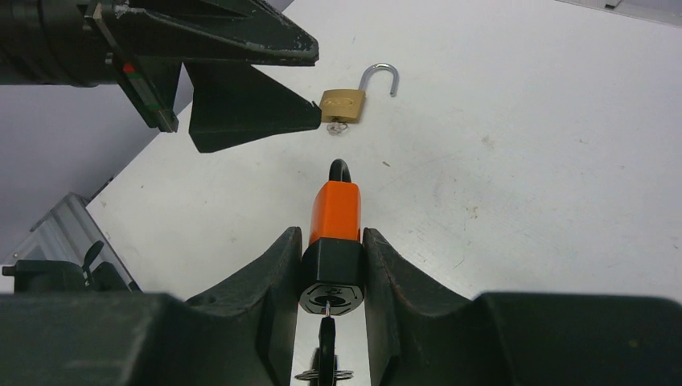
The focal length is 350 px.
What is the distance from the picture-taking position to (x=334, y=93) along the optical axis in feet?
1.721

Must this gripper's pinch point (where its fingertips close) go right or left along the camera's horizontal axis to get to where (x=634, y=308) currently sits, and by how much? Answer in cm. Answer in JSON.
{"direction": "right", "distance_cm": 3.1}

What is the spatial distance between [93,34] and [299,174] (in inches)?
13.71

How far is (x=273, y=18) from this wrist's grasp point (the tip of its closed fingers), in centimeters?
10.4

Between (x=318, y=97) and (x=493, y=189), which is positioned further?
(x=318, y=97)

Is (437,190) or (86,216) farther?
(86,216)

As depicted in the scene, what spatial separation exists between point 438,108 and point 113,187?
1.803ft

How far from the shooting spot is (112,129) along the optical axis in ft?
2.006

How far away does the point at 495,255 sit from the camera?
1.231 ft

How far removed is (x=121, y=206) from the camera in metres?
0.572

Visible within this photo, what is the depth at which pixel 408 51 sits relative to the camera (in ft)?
1.775

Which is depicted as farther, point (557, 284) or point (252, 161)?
point (252, 161)

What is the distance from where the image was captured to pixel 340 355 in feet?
1.232

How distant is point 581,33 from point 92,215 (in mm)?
793

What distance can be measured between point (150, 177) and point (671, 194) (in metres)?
0.695

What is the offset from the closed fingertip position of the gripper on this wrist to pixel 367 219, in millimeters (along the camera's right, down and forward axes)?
(40, 16, 287)

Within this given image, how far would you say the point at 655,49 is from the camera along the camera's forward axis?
42.5 cm

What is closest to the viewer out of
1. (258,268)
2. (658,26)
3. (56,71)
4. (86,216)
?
(258,268)

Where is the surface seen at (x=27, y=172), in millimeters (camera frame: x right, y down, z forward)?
(-497, -32, 552)

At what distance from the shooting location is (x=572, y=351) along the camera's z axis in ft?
0.100

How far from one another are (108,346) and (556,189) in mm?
444

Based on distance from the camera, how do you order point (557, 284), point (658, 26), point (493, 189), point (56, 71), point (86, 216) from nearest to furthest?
point (56, 71)
point (557, 284)
point (493, 189)
point (658, 26)
point (86, 216)

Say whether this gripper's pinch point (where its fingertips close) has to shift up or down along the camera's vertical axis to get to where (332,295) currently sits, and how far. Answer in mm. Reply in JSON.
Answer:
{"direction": "down", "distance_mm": 18}

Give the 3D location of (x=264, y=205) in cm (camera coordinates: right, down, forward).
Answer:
(-10.3, 1.8, 49.1)

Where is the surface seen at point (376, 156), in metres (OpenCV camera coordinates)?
(0.052, -0.049, 0.474)

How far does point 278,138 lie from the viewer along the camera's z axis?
539mm

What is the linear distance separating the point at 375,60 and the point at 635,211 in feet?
1.280
